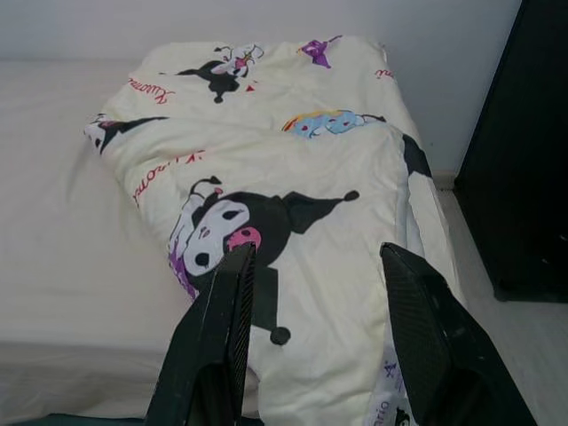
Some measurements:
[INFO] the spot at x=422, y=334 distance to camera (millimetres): 80
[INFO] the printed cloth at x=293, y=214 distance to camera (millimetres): 421
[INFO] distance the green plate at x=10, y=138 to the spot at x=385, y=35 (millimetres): green plate not found
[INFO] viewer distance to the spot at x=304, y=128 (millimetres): 683
